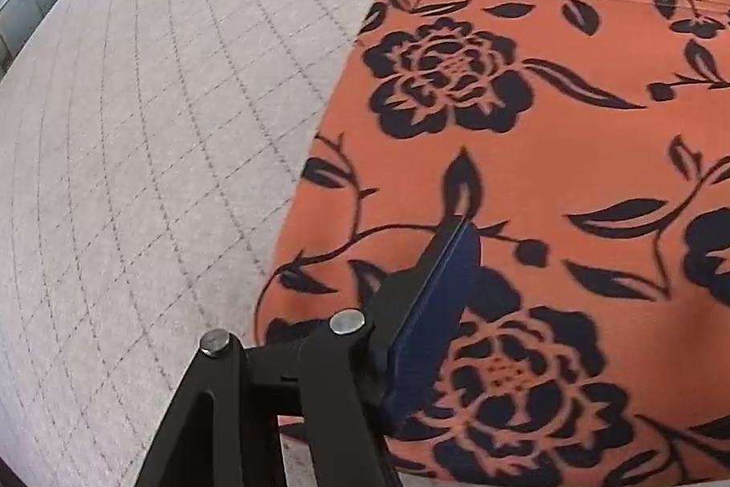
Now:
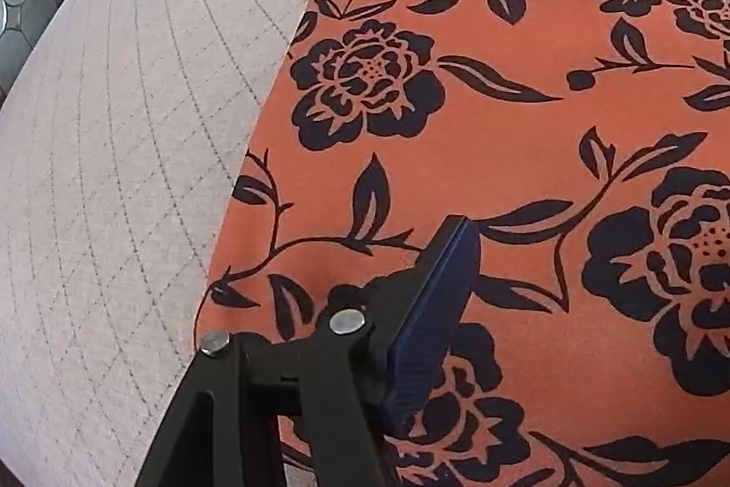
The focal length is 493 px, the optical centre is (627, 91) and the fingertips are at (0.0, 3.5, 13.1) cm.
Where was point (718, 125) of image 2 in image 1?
out of view
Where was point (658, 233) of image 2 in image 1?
out of view
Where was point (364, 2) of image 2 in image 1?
[436, 0]
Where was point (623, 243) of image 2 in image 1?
[716, 239]
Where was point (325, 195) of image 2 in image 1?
[413, 183]
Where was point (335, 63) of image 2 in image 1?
[412, 55]
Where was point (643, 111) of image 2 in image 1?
[722, 124]
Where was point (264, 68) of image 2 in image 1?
[320, 55]
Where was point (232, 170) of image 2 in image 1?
[291, 153]
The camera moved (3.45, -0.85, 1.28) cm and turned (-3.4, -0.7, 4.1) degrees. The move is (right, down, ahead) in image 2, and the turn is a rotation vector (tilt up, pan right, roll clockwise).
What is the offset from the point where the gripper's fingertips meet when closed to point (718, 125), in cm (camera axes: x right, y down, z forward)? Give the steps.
Match in image 1: out of view, so can't triangulate
Depth ≈ 17.7 cm
Right of the camera = (x - centre x) * depth / focal length = (718 - 627) * 17.7 / 493 = 3.3 cm
Down from the camera = (y - centre y) * depth / focal length = (125 - 91) * 17.7 / 493 = 1.2 cm
Offset = (right, down, depth) - fingertips = (3.3, 1.2, 17.7) - (0.0, 3.5, 13.1) = (3.3, -2.3, 4.6) cm
Would the fingertips close on that exact spot? no
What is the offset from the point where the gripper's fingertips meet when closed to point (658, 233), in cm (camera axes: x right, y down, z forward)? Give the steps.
Match in image 1: out of view, so can't triangulate
Depth ≈ 14.3 cm
Right of the camera = (x - centre x) * depth / focal length = (658 - 627) * 14.3 / 493 = 0.9 cm
Down from the camera = (y - centre y) * depth / focal length = (233 - 91) * 14.3 / 493 = 4.1 cm
Offset = (right, down, depth) - fingertips = (0.9, 4.1, 14.3) - (0.0, 3.5, 13.1) = (0.9, 0.6, 1.2) cm
Would the fingertips close on that exact spot? maybe
